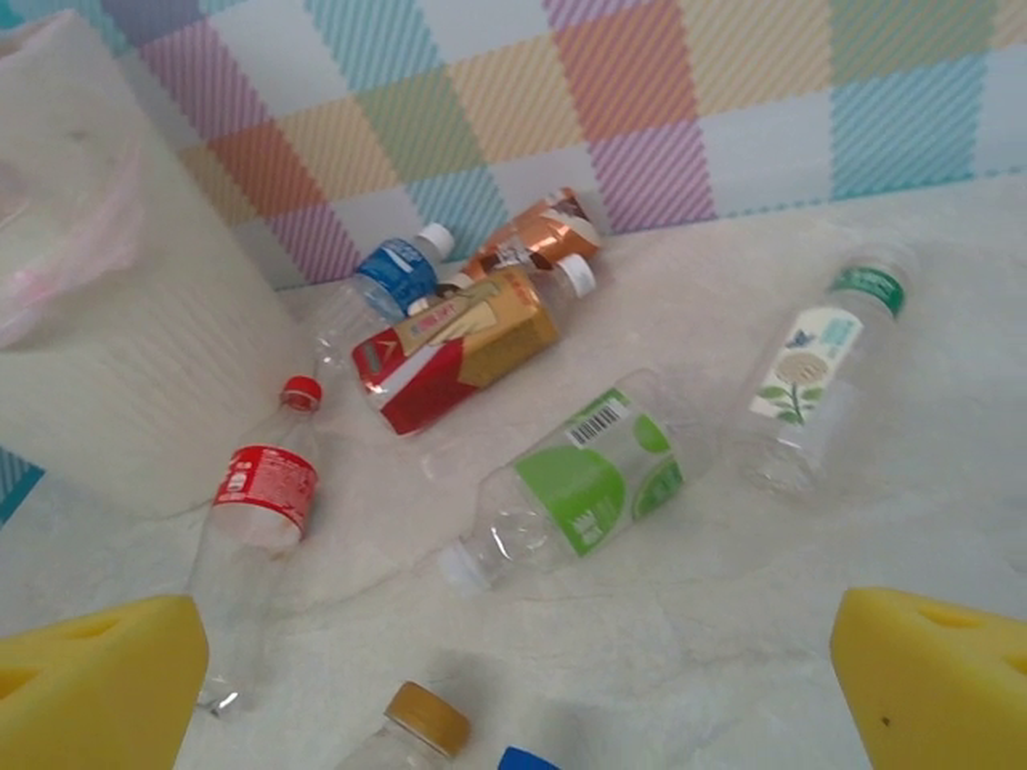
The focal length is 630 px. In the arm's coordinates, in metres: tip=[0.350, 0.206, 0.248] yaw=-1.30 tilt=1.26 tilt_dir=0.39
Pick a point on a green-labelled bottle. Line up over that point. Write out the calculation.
Green-labelled bottle: at (586, 490)
Going straight down, the gripper lands: below the image
Error right in the image: about -0.025 m
Error up in the image: about 0.148 m
Image right, in the arm's axes = (cos(yaw), sin(yaw)) = (cos(-1.30), sin(-1.30)) = (0.267, -0.964)
Image up, in the arm's axes = (-sin(yaw), cos(yaw)) = (0.964, 0.267)
Move = error right * image right + error up * image up = -0.025 * (0.267, -0.964) + 0.148 * (0.964, 0.267) = (0.136, 0.064) m
New position = tip + move = (0.350, 0.206) + (0.136, 0.064) = (0.486, 0.270) m
Length of the move = sqrt(0.136^2 + 0.064^2) = 0.150 m
Lined up before moving (within 0.02 m)? 0.150 >= 0.02, so no
